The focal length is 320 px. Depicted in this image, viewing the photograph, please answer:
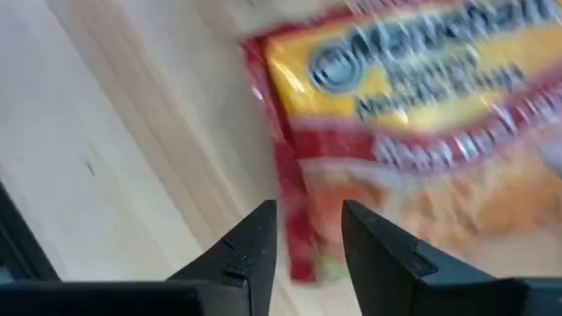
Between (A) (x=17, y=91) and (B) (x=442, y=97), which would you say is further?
(A) (x=17, y=91)

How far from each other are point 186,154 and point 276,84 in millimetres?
58

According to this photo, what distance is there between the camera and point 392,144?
0.413 feet

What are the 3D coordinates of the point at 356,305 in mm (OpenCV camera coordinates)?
(38, 74, 154)

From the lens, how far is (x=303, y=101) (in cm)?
12.7

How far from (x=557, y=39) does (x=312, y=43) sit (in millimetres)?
94

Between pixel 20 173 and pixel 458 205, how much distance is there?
0.20m

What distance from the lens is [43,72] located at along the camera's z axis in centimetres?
15.3

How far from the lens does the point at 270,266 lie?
81 millimetres

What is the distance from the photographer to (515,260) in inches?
5.98

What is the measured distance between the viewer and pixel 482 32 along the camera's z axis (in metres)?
0.12

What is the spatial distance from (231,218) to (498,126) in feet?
0.41

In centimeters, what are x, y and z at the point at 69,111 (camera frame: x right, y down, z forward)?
(-10.2, -2.2, 15.3)

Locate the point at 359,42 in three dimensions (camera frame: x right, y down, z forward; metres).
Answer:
(0.032, -0.046, 0.126)

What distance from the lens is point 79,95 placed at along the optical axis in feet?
0.50

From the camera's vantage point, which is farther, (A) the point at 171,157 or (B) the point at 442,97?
(A) the point at 171,157

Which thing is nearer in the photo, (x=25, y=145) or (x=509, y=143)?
(x=509, y=143)

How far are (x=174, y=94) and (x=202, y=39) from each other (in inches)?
1.15

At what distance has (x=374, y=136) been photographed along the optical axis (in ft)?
0.41

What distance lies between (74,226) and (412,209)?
0.16m

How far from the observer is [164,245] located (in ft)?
0.51
